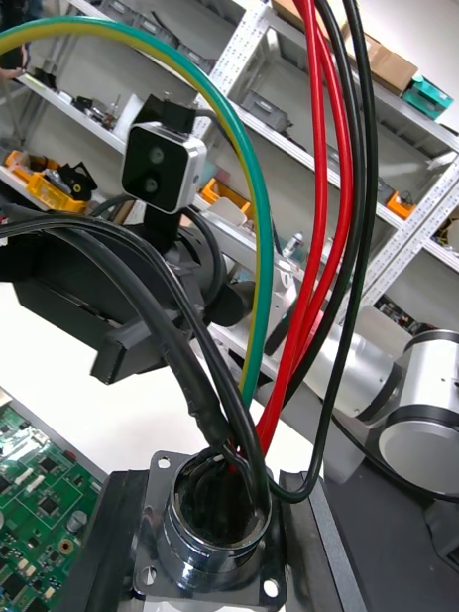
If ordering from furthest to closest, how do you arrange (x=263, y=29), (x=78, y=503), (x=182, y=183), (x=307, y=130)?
1. (x=307, y=130)
2. (x=263, y=29)
3. (x=78, y=503)
4. (x=182, y=183)

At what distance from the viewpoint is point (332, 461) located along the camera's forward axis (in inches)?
62.17

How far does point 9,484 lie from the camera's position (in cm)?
25.1

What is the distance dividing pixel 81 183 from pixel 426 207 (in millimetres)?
2098

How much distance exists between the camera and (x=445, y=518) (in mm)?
2327

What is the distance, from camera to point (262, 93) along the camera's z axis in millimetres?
2564

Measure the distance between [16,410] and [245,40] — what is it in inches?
98.22

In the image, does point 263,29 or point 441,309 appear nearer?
point 263,29

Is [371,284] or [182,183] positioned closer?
[182,183]

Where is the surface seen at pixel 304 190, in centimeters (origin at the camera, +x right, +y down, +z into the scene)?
(51.2, -78.5, 265.9)

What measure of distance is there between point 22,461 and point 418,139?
2699 mm

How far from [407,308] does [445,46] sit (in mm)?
1609

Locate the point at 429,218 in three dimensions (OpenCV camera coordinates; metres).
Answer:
(1.092, -0.477, 2.126)

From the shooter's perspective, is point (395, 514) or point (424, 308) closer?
point (395, 514)

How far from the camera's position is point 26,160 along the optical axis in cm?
249.3

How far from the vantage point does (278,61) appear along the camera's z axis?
8.244ft

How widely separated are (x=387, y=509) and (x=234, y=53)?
9.098 feet

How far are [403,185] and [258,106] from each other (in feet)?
3.46

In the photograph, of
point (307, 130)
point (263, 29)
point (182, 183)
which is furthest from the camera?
point (307, 130)

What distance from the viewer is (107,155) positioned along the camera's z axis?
9.001 ft

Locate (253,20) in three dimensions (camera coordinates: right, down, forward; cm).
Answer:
(13.3, -160.4, 216.8)

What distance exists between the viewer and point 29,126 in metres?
2.68

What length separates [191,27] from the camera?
2.49m
